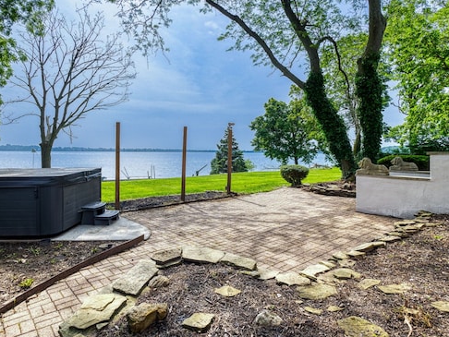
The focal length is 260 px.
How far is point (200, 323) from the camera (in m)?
1.921
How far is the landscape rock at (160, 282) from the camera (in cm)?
255.0
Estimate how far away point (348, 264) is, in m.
3.186
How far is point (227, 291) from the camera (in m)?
2.391
